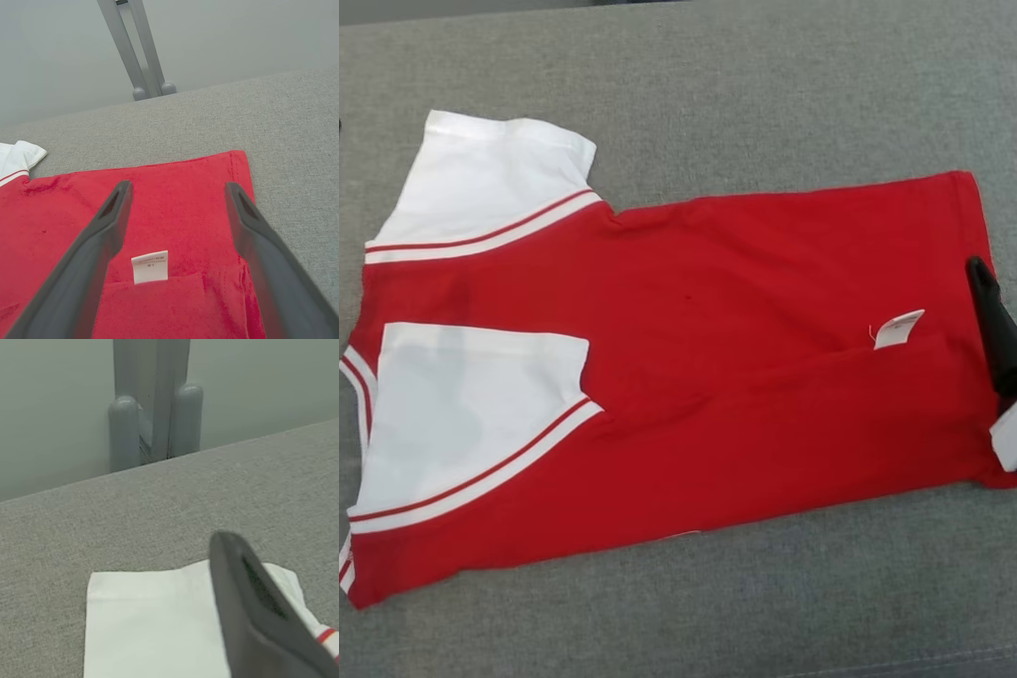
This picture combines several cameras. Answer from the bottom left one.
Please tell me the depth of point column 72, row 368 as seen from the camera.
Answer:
about 0.613 metres
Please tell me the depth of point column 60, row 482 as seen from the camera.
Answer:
about 0.724 metres
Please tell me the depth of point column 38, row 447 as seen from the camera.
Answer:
about 0.669 metres
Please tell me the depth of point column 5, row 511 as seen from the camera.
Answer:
about 0.377 metres
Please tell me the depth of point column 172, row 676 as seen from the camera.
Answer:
about 0.275 metres
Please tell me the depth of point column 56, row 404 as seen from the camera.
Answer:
about 0.637 metres
